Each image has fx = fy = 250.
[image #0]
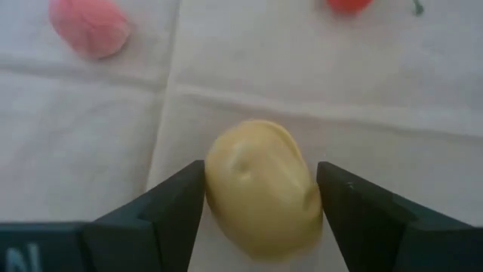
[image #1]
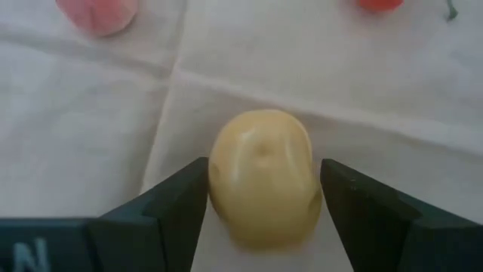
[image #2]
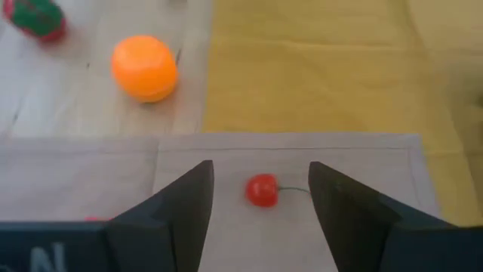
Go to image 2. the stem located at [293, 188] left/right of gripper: right
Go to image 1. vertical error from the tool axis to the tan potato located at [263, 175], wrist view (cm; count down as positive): -1.1
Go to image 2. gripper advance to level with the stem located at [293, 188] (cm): 7.9
